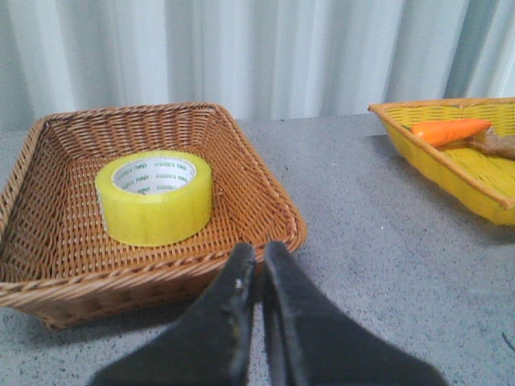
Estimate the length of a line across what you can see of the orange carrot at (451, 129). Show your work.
Actual span ≈ 2.9 cm
Opposite edges: (451, 121), (452, 141)
Span in the image = √((452 − 451)² + (141 − 121)²) = 20 px
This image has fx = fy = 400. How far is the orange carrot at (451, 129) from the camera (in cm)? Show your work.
Depth = focal length × actual span ÷ span in the image = 400 × 2.9 ÷ 20 = 58.0 cm
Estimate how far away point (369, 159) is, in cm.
57.5
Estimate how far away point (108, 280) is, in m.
0.256
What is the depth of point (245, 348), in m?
0.062
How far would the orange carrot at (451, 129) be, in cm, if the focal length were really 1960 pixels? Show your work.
Depth = focal length × actual span ÷ span in the image = 1960 × 2.9 ÷ 20 = 284.2 cm
